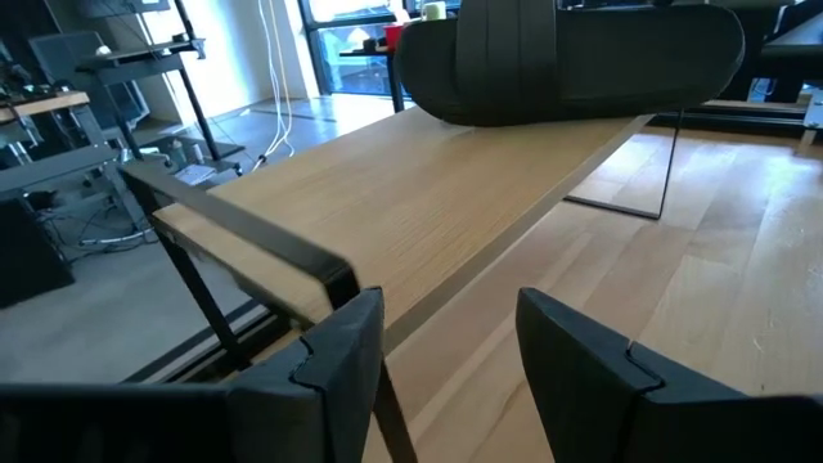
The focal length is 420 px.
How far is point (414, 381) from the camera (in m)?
0.30
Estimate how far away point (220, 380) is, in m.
0.32
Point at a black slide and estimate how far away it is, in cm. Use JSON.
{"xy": [524, 63], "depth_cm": 28.8}
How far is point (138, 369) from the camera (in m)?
1.60
